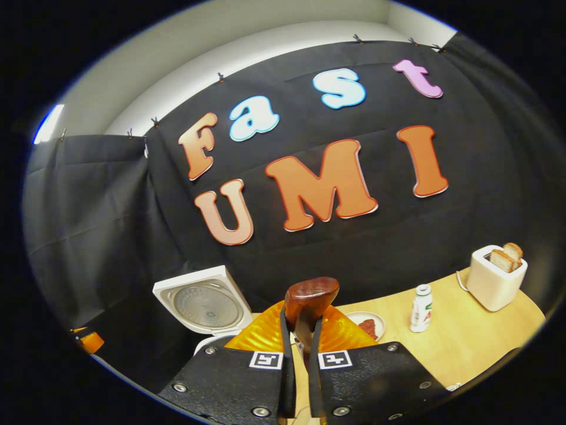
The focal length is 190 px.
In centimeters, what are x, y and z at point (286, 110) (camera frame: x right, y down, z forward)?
(0.5, -47.3, 67.0)

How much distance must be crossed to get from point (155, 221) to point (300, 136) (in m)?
0.903

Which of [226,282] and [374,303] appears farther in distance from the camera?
[374,303]

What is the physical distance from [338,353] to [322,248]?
2.196 ft

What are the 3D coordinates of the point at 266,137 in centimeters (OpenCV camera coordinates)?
(-7.3, -34.3, 71.4)

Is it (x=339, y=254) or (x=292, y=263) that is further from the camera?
(x=292, y=263)

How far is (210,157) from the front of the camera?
81.1 cm

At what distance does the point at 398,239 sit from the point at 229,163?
30.80 inches

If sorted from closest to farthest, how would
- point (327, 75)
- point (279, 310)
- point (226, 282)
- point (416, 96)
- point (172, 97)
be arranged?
1. point (279, 310)
2. point (226, 282)
3. point (416, 96)
4. point (327, 75)
5. point (172, 97)

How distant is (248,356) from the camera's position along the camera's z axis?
0.061m

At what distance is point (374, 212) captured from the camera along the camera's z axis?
628 millimetres

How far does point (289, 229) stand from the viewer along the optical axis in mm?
738

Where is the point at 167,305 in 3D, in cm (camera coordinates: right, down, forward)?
(-31.0, 27.1, 37.2)

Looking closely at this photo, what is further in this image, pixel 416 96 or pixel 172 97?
pixel 172 97

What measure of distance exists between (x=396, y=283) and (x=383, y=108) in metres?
0.799

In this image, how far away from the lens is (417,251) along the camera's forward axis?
591mm

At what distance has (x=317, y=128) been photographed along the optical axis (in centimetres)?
63.9

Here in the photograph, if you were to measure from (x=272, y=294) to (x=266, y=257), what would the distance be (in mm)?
227

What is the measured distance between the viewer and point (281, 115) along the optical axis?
2.228 feet

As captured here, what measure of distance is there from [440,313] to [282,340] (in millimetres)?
614

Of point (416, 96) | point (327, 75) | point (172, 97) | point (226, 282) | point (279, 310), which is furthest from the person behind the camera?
point (172, 97)

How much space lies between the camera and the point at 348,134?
0.606m

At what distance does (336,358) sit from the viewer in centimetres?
5.7
